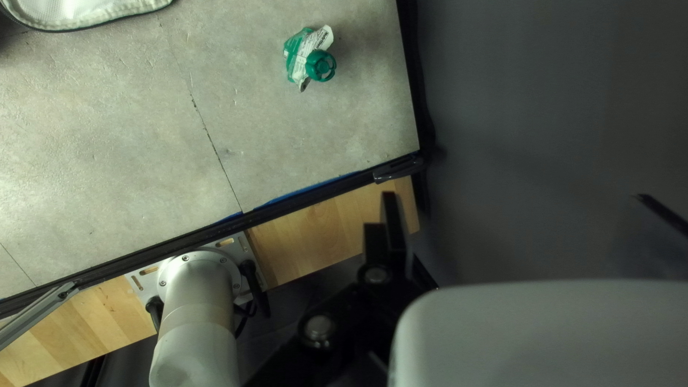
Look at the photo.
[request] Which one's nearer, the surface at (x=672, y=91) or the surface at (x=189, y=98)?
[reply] The surface at (x=672, y=91)
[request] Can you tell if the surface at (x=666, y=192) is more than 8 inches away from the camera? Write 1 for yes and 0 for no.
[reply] 1
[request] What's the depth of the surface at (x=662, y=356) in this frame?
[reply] 2.6 inches
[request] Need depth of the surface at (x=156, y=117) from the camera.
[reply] 20.0 inches
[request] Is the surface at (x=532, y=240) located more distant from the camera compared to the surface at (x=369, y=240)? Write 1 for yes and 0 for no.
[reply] 1
